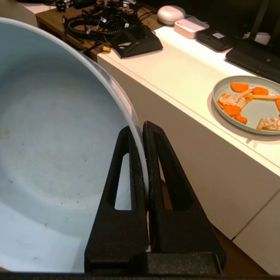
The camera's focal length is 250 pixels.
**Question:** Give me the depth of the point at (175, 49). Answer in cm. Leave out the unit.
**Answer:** 77.2

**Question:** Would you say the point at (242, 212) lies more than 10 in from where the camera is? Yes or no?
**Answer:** Yes.

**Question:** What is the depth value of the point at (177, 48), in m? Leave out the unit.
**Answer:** 0.780

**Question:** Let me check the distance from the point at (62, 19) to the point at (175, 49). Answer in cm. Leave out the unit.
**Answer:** 44.0

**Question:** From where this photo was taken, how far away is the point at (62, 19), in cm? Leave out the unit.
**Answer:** 89.5

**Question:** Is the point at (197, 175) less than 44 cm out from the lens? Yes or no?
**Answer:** No.

